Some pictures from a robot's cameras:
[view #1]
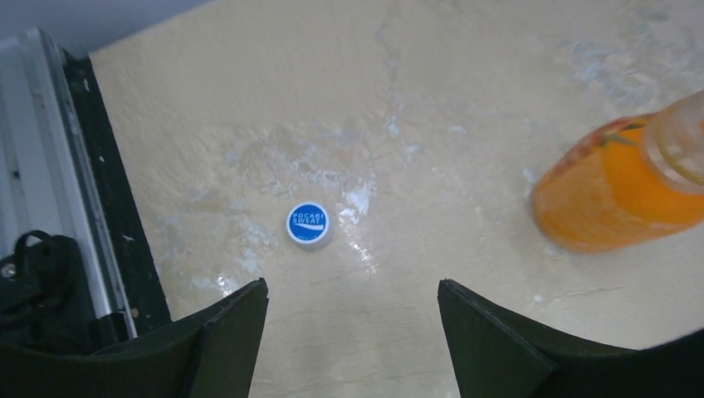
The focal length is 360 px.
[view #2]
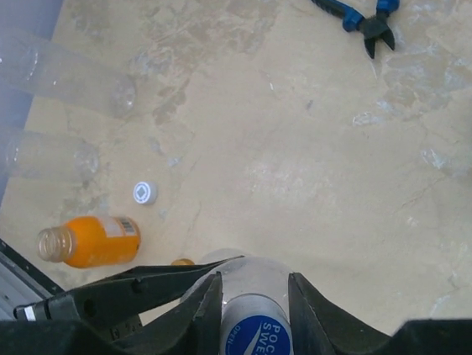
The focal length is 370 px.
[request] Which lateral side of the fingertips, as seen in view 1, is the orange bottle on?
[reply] right
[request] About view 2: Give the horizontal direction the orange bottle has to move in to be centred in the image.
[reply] right
